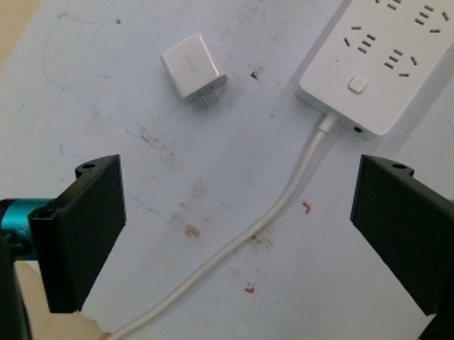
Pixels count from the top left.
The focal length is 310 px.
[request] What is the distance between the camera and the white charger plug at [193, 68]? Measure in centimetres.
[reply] 28.0
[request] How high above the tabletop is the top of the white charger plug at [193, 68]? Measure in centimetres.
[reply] 2.8
